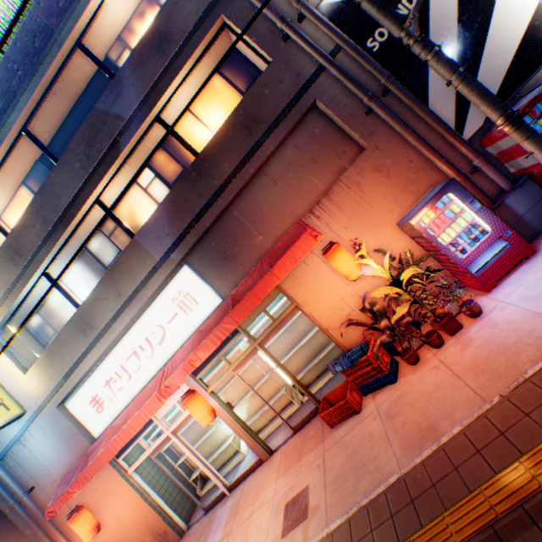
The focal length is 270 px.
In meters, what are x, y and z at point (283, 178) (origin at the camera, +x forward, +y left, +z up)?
(6.79, -0.31, 2.32)

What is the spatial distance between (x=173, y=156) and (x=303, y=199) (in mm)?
4184

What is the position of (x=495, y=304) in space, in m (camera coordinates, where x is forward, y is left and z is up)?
(4.88, -4.05, -0.60)

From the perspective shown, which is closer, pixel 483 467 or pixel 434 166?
pixel 483 467

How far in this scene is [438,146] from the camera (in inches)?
233

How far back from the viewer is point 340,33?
5691 millimetres

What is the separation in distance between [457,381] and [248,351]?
15.2ft

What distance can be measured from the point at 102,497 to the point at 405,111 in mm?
13402

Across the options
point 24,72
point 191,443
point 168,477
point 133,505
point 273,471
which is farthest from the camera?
point 191,443

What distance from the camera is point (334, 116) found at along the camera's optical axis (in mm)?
6199

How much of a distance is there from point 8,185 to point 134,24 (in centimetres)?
620

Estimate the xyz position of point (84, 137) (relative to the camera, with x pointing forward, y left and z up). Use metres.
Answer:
(7.23, 4.98, 3.56)

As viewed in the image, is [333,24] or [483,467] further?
[333,24]

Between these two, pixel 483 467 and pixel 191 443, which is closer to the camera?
pixel 483 467

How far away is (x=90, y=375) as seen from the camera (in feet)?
26.9

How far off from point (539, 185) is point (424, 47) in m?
4.00

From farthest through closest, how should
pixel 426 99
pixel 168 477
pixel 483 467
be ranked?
pixel 168 477, pixel 426 99, pixel 483 467

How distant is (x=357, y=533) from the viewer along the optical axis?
365 cm

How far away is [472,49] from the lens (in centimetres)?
549

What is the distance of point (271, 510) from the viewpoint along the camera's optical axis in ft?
18.2

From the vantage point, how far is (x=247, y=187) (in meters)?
6.95

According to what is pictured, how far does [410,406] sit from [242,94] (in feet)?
27.4

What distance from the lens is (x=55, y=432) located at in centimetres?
830
